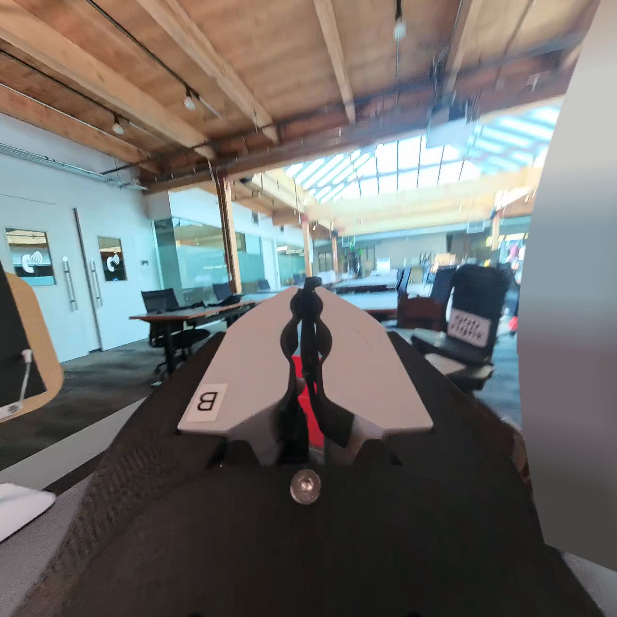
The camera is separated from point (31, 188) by 12 ft.
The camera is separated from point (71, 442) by 2 ft.
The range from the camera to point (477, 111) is 10 ft.
